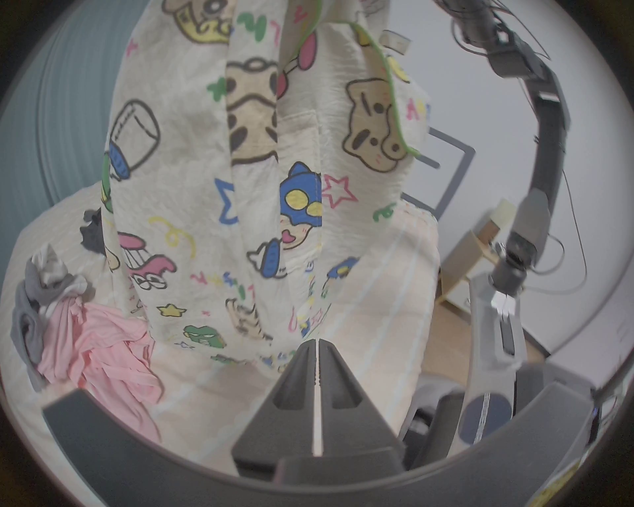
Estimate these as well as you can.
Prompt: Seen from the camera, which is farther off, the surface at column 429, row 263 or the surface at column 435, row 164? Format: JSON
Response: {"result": "surface at column 435, row 164"}

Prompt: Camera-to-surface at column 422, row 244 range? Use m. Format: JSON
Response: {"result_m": 0.575}

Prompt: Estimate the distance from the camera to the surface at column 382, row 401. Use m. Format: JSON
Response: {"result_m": 0.196}

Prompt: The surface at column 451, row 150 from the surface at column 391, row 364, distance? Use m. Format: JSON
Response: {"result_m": 1.066}

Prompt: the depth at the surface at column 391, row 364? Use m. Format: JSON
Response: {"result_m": 0.245}

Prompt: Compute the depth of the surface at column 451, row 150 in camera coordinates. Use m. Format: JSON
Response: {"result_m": 0.686}

